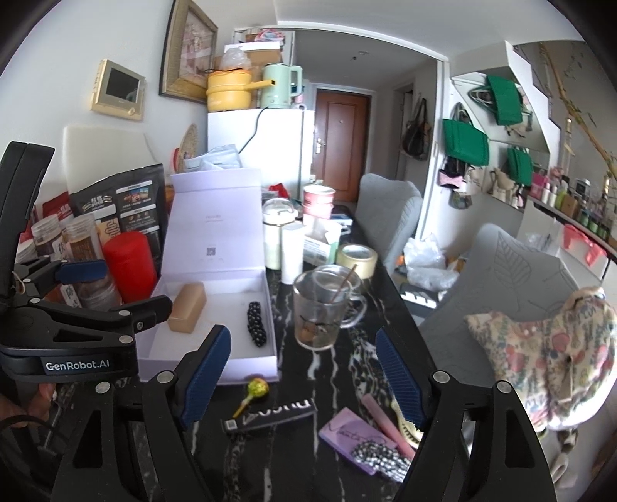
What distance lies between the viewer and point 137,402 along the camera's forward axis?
0.198 ft

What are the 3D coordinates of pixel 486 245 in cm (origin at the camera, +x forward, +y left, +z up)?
(45.4, -44.6, 4.4)

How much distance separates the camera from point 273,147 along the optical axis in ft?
3.323

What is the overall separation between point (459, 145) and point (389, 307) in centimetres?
164.9

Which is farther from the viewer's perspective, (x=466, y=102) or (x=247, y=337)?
(x=466, y=102)

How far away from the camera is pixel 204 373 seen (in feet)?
0.278

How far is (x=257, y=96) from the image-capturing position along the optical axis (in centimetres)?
100.7

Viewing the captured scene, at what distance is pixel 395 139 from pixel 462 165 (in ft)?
4.799

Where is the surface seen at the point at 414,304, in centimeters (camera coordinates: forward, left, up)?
(153.3, -78.7, -28.7)

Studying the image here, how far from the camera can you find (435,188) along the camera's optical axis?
1720 millimetres

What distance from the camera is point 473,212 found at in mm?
1802

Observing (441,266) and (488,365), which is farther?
(441,266)

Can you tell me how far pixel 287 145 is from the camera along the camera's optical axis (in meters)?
1.018

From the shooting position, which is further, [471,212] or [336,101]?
[336,101]

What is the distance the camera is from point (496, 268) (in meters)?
0.420

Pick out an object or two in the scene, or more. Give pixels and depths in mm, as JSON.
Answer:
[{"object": "open lilac box", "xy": [247, 369], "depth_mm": 294}, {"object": "gold bar-shaped case", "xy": [187, 307], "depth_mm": 383}, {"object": "green lollipop", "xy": [257, 389], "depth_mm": 281}, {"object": "lilac card", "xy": [347, 433], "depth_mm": 234}, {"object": "pink stick", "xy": [384, 425], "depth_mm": 244}, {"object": "checkered clip", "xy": [380, 460], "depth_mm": 182}]

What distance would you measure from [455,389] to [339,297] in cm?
29.7

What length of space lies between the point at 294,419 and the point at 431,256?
2029mm
